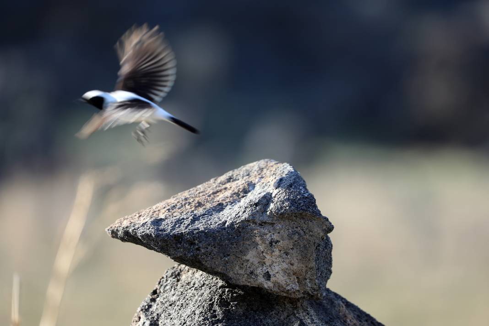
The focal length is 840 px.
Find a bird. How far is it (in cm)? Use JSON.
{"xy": [136, 86], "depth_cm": 100.6}
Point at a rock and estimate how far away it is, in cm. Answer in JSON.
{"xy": [242, 232], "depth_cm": 86.4}
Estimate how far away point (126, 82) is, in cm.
100.5
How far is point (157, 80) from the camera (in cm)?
100.7
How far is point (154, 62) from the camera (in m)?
1.01
